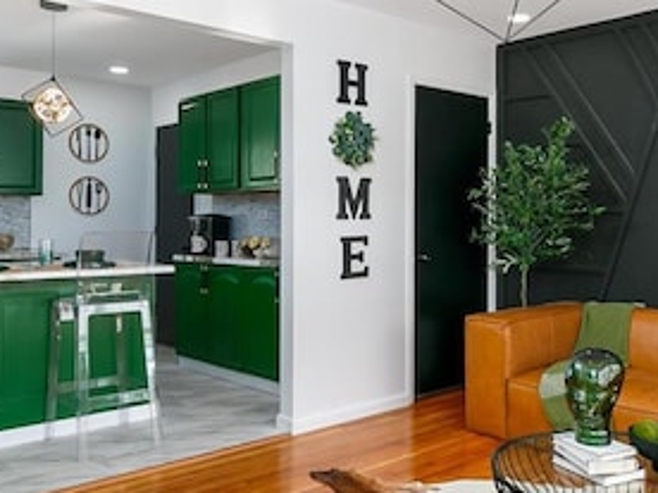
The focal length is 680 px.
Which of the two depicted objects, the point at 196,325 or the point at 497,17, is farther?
the point at 196,325

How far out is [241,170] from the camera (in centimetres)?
546

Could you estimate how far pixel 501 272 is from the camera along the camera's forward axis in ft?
17.4

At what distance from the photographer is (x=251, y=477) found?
352 centimetres

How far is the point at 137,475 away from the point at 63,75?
14.1ft

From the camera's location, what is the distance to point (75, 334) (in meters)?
4.28

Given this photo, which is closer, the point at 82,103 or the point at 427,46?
the point at 427,46

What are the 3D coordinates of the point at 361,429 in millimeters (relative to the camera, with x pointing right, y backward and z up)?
(214, -4258, -1106)

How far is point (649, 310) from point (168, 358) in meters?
4.19

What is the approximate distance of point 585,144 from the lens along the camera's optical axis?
4.72m

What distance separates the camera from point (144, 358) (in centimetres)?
449

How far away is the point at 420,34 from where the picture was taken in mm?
4763

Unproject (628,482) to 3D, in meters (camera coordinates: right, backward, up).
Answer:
(0.98, -2.21, -0.76)

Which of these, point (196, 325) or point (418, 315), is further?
point (196, 325)

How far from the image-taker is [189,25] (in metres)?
3.74

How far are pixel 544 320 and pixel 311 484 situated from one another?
170 centimetres

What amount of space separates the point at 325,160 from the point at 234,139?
4.84 feet

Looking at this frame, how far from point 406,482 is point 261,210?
3.04 meters

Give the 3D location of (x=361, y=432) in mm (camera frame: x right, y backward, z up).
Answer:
(212, -4207, -1107)

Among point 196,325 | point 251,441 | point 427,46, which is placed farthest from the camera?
point 196,325

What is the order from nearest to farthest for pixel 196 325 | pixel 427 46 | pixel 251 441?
1. pixel 251 441
2. pixel 427 46
3. pixel 196 325

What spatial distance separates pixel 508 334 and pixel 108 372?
8.19 feet

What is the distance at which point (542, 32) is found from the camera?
486 centimetres
